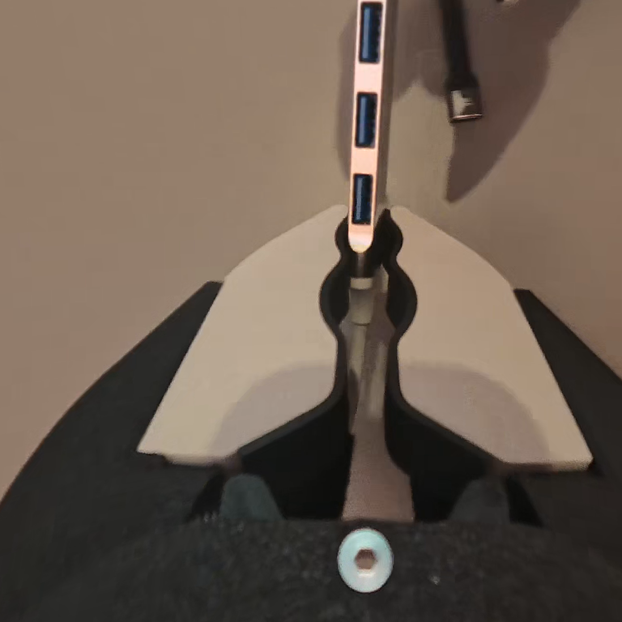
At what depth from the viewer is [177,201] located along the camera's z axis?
23.8 centimetres

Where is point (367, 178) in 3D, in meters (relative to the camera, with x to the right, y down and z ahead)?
(0.014, -0.032, 0.102)

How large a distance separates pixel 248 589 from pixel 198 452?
21 millimetres

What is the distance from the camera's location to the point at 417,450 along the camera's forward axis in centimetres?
7.3

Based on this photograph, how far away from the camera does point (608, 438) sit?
0.07 m

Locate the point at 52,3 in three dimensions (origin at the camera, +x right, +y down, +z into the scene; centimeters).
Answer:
(-13.7, -16.8, 24.4)

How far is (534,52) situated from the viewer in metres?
0.21

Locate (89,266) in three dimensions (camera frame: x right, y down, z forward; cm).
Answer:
(-10.8, -2.6, 24.6)

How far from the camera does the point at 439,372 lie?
3.00 inches

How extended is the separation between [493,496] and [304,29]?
9.49 inches

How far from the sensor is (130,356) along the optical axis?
8.4 cm

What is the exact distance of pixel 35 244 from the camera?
0.25 metres

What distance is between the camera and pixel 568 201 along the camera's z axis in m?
0.21

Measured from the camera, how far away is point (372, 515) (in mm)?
228
